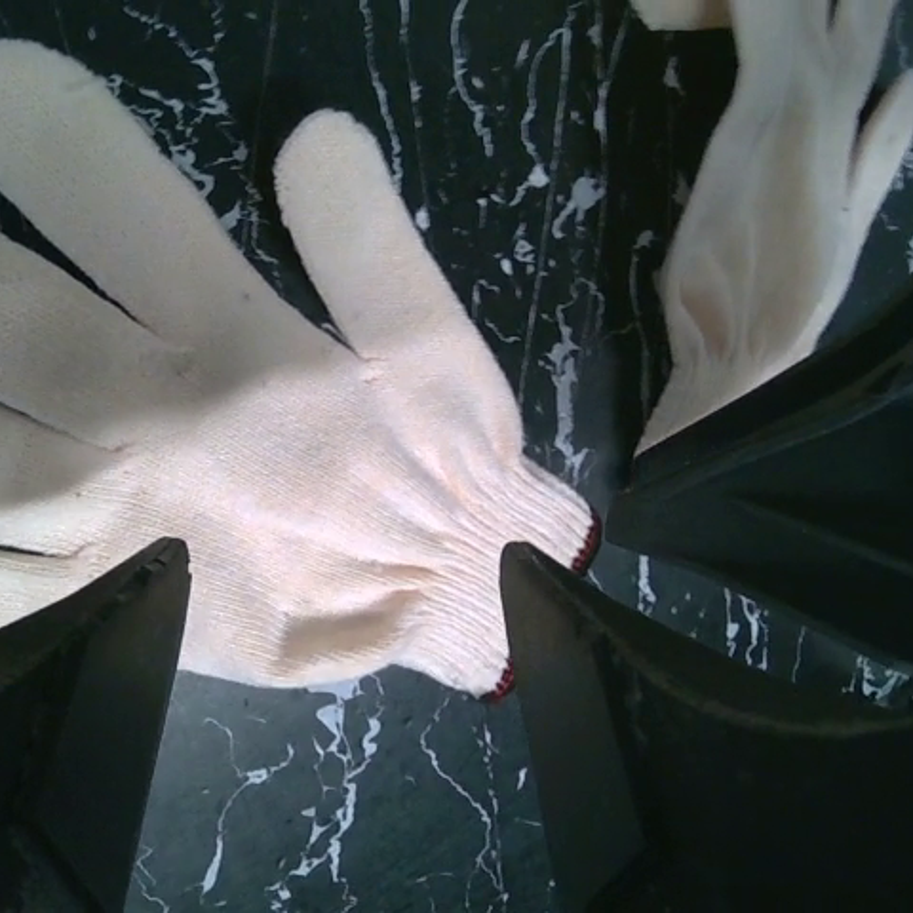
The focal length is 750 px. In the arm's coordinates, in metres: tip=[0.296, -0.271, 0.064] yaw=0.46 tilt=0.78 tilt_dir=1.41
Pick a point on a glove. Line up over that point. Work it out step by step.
Glove: pixel (347, 489)
Going straight down, the gripper lands at: (260, 499)
Offset right in the image ≈ 0.023 m
Offset up in the image ≈ 0.000 m
Image right, in the arm's axes = (cos(yaw), sin(yaw)) = (cos(0.46), sin(0.46)) = (0.896, 0.444)
Image up, in the arm's axes = (-sin(yaw), cos(yaw)) = (-0.444, 0.896)
Move = offset right × image right + offset up × image up = 0.023 × (0.896, 0.444) + 0.000 × (-0.444, 0.896) = (0.021, 0.010) m
Target = tip + move = (0.296, -0.271) + (0.021, 0.010) = (0.317, -0.261) m
Length of the move = √(0.021² + 0.010²) = 0.023 m
Lined up to begin with (within 0.02 m)? 0.023 ≥ 0.02, so no
